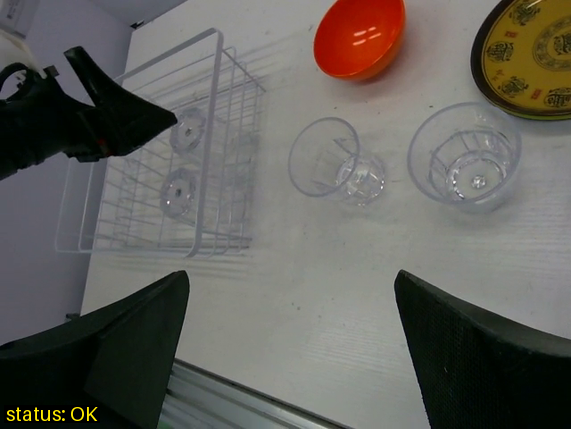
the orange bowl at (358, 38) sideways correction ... right by 0.08m
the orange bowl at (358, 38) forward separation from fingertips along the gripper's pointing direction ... 0.36m
